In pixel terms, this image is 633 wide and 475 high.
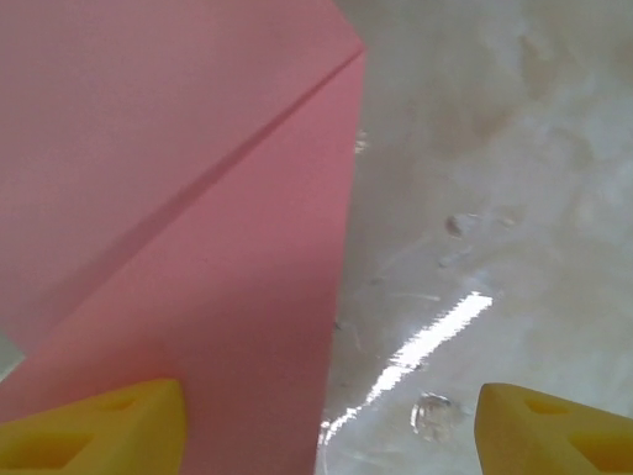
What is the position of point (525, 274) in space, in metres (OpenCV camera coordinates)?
(0.064, 0.011, 0.148)

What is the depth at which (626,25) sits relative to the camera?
15.2 cm

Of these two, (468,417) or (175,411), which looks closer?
(175,411)

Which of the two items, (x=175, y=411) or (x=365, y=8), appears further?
(x=365, y=8)

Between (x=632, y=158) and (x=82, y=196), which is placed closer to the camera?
(x=82, y=196)

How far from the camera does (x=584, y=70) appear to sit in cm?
15.0

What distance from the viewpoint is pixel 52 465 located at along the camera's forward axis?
0.242 feet

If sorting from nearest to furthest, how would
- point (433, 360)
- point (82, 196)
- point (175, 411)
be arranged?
point (175, 411), point (82, 196), point (433, 360)

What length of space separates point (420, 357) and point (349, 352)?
0.84 inches

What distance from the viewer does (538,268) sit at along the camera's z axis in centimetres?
14.9

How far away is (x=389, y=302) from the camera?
140 millimetres

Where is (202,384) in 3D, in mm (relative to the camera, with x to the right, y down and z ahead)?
(-23, 30, 100)

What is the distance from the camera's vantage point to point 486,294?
14.6cm

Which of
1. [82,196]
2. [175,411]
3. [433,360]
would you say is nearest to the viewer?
[175,411]

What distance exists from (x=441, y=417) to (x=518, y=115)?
94 millimetres

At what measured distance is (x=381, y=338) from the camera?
0.140 meters

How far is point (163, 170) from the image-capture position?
123 mm

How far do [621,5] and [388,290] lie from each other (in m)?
0.120

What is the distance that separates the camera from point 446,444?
0.144 m

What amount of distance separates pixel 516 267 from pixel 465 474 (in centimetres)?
6.4

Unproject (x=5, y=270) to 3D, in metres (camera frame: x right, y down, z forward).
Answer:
(-0.077, 0.008, 0.121)

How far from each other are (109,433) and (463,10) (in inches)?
5.54

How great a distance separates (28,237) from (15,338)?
26 mm
